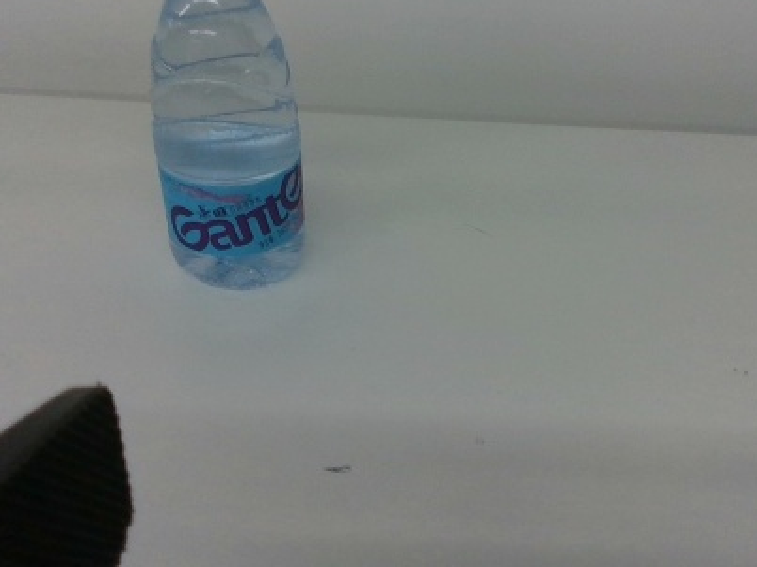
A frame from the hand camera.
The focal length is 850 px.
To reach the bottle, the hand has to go left.
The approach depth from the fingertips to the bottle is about 10.3 inches.
